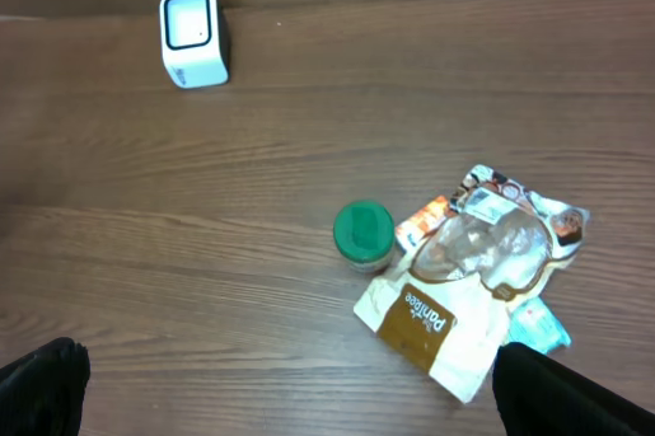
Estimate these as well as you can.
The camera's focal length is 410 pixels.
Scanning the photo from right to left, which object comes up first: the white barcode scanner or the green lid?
the green lid

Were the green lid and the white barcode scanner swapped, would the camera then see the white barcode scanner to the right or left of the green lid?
right

